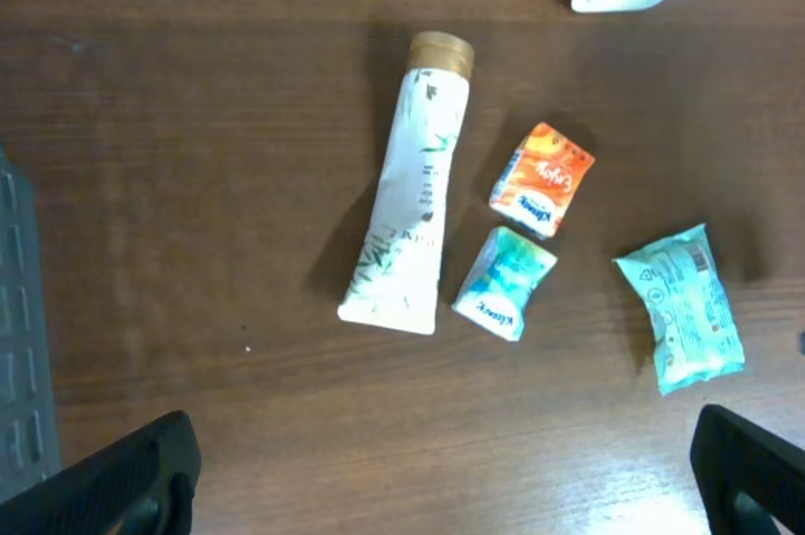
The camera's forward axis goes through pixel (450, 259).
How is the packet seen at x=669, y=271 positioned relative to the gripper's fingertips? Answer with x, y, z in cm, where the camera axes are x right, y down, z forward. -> 17.6, -2.4, 30.2
